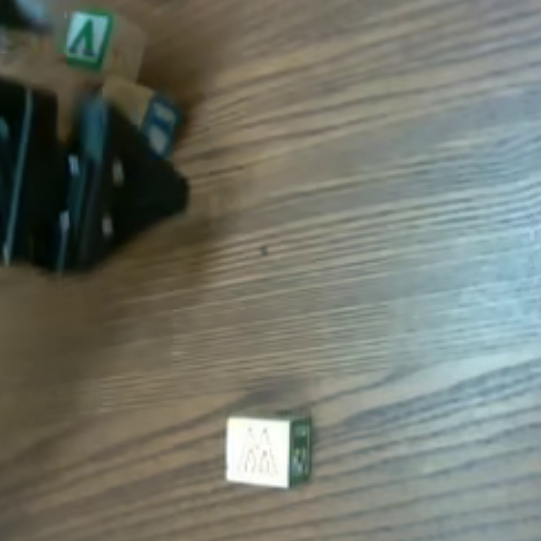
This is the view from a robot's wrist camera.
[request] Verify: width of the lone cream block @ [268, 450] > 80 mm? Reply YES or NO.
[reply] NO
